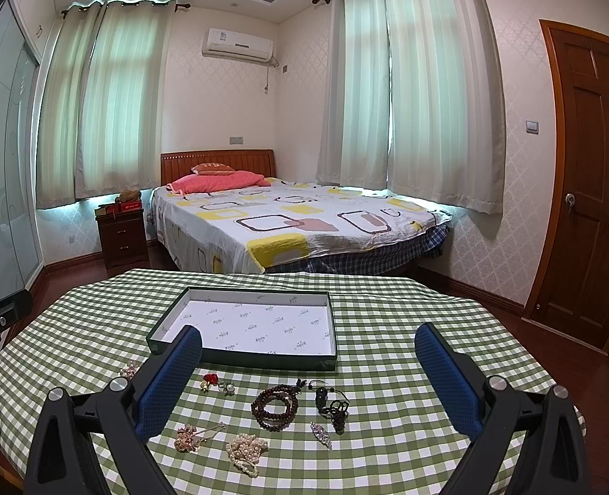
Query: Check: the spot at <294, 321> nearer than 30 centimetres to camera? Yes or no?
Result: no
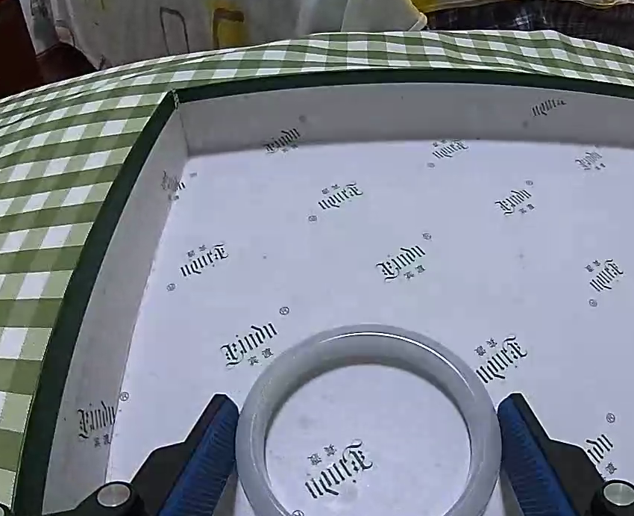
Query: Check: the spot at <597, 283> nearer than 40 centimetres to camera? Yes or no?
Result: yes
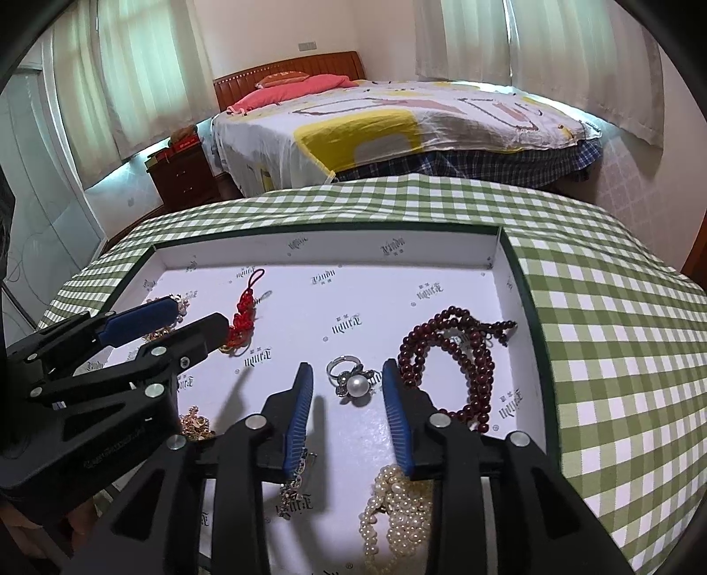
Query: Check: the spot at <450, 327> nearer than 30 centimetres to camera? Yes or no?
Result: yes
